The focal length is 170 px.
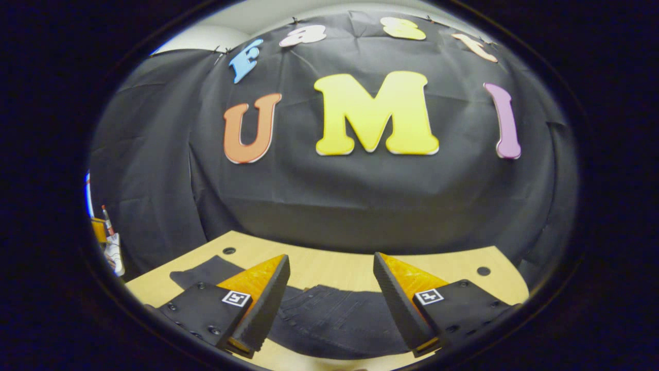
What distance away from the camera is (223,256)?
47.2 centimetres

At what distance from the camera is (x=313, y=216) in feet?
1.774

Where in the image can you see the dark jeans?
(334, 322)

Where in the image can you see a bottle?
(106, 216)

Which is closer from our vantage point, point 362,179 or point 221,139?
point 362,179

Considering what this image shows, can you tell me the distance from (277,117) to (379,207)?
1.623 ft

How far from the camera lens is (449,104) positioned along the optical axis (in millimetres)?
355

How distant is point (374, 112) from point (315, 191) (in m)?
0.338

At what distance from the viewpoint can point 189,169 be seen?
0.565 m

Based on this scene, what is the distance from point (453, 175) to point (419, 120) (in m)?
0.214

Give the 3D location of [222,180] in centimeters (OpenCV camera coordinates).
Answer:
(-45.3, -4.5, 59.1)

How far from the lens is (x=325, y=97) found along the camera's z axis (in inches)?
18.37

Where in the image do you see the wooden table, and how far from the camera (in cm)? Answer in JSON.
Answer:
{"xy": [334, 268], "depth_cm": 45.8}

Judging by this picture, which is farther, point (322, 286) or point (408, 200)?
point (408, 200)

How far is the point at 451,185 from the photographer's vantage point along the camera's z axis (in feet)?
1.339

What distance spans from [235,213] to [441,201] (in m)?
0.791

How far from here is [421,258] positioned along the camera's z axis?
1.525 feet

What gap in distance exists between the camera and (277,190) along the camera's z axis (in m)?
0.558

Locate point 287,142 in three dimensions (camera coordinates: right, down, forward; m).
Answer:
(-0.144, -0.183, 0.528)

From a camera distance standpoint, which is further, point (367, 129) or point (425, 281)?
point (367, 129)
